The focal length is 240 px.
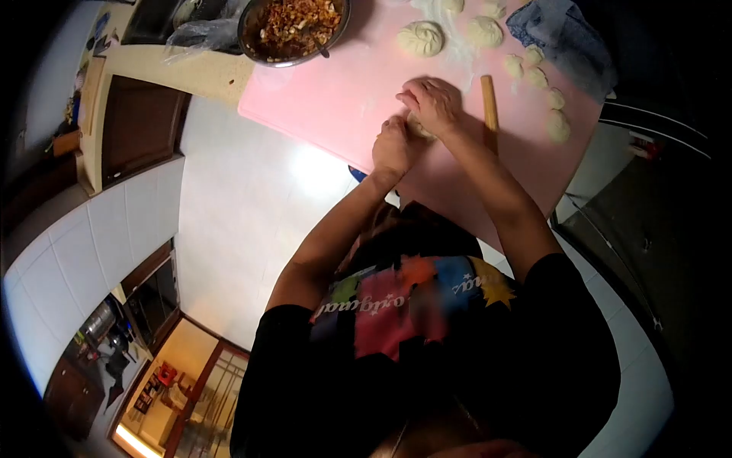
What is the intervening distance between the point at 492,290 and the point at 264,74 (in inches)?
22.02

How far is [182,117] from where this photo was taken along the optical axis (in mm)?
1112

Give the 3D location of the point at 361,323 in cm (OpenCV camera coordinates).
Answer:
(0.1, 9.0, 21.2)

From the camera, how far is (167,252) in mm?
1706

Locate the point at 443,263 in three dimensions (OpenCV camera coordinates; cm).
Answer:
(9.5, 3.9, 25.8)

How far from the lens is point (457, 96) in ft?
1.296

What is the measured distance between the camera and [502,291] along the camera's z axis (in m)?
0.195

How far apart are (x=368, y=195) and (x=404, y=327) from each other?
0.209 meters

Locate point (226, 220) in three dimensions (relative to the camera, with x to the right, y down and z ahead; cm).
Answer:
(-96.0, -6.5, 148.6)

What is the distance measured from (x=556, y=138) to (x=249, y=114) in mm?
765

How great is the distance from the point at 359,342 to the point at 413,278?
9.2 cm

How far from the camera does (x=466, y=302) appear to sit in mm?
199

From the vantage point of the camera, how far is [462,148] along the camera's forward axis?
35.9 cm

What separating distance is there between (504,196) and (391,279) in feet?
0.709

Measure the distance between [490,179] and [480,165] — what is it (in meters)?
0.031

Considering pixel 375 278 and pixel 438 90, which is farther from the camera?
pixel 438 90

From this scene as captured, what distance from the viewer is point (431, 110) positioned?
36.3 centimetres

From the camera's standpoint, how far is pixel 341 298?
9.72 inches

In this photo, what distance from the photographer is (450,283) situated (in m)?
0.226
